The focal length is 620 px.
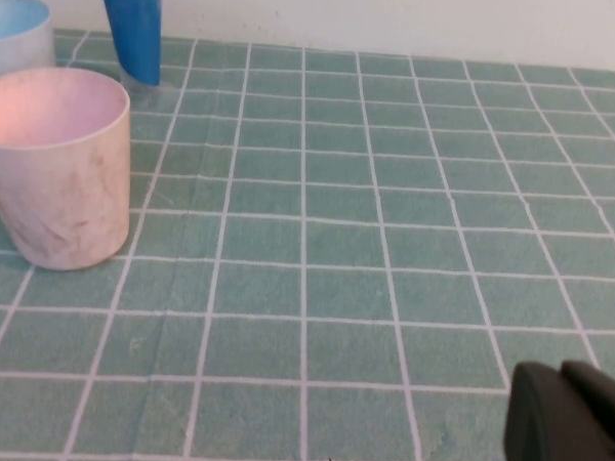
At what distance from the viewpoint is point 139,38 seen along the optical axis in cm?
41.1

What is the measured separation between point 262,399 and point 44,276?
0.130 m

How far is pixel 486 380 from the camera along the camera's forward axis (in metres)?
0.287

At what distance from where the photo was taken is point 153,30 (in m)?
0.413

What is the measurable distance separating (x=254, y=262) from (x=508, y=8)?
34.5cm

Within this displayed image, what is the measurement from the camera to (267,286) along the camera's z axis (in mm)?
319

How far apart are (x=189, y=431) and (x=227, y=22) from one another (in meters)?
0.382

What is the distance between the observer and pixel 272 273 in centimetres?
32.7

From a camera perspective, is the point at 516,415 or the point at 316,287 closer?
the point at 516,415

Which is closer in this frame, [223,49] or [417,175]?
[417,175]

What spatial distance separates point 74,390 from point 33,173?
0.093 metres

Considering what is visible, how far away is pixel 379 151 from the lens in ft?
1.395

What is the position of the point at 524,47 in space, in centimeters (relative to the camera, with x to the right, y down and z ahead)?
(18.9, -16.0, 54.9)

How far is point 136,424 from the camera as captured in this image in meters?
0.254

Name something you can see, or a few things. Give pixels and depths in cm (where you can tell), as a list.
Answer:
- pink cup (57, 165): 25.8 cm
- blue cup (13, 34)

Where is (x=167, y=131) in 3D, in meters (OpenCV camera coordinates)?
(-0.091, -0.064, 0.403)

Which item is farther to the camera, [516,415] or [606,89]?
[606,89]

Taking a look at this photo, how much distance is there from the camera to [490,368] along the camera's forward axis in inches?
11.53
